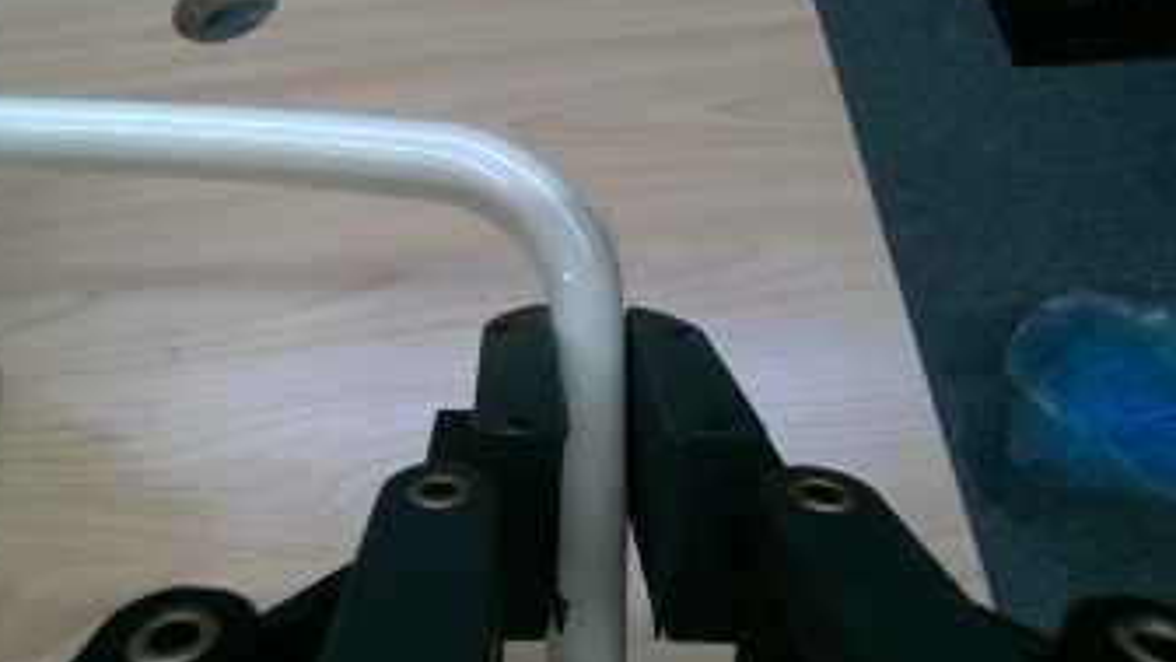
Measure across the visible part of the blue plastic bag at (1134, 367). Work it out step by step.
Actual size ≈ 17.3 cm
Opposite edges: (1134, 295), (1134, 492)
Apparent size = 492 − 295 = 197 px
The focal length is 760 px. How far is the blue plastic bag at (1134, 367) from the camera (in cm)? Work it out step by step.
Depth = focal length × actual size ÷ apparent size = 760 × 17.3 ÷ 197 = 66.7 cm
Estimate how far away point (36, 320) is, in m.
0.272
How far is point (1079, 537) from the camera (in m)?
0.791
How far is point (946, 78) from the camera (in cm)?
109.5
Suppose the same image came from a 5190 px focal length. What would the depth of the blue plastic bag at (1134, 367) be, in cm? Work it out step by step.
Depth = focal length × actual size ÷ apparent size = 5190 × 17.3 ÷ 197 = 455.8 cm
